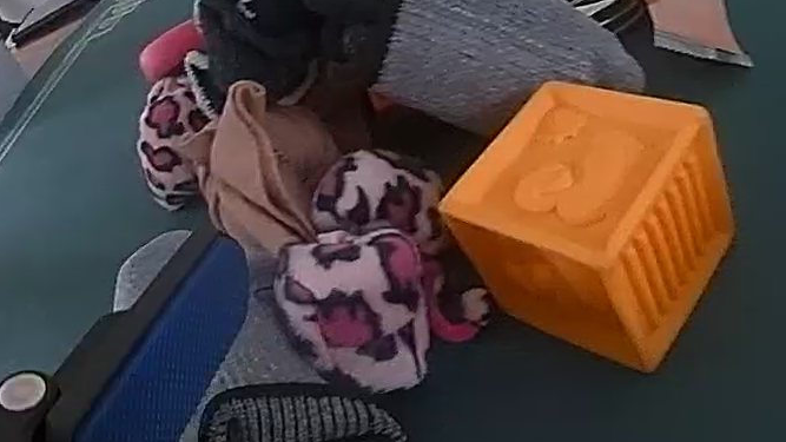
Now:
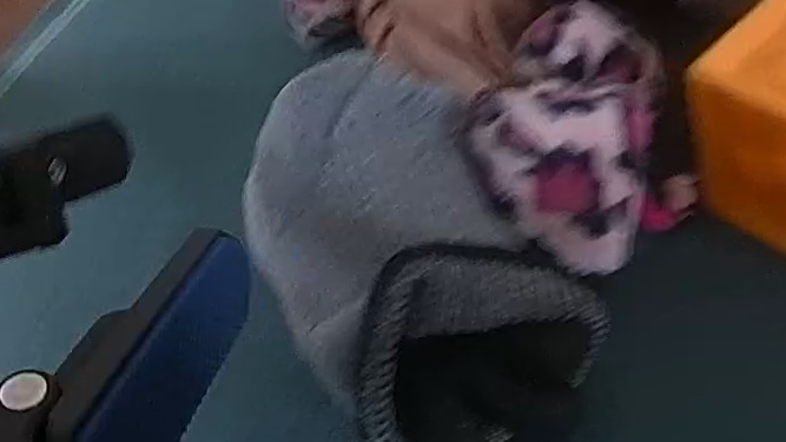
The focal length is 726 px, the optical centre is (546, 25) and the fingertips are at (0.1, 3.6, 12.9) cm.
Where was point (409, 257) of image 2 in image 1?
[219, 402]
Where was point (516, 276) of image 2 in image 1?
[307, 406]
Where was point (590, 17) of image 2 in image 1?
[366, 166]
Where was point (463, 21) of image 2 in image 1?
[261, 187]
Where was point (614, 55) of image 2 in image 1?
[390, 197]
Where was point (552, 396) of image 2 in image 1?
out of view
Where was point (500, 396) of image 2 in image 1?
out of view
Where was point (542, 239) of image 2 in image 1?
[340, 369]
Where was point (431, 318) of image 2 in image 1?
out of view
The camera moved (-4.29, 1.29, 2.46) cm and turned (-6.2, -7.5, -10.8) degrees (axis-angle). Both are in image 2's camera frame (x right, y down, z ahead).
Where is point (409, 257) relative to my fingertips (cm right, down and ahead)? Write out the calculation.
In image 1: (219, 402)
Lens distortion: too large to triangulate
Estimated depth ≈ 13.3 cm
Right of the camera ≈ -2.6 cm
Down from the camera ≈ 4.5 cm
From the fingertips = (right, down, depth) - fingertips = (-2.6, 4.5, 13.3) - (0.1, 3.6, 12.9) = (-2.7, 0.9, 0.4) cm
Is that point where the fingertips would close? maybe
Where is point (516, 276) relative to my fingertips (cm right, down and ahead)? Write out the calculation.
In image 1: (307, 406)
Lens distortion: too large to triangulate
Estimated depth ≈ 13.9 cm
Right of the camera ≈ -0.6 cm
Down from the camera ≈ 5.0 cm
From the fingertips = (right, down, depth) - fingertips = (-0.6, 5.0, 13.9) - (0.1, 3.6, 12.9) = (-0.7, 1.4, 1.0) cm
Is that point where the fingertips would close? maybe
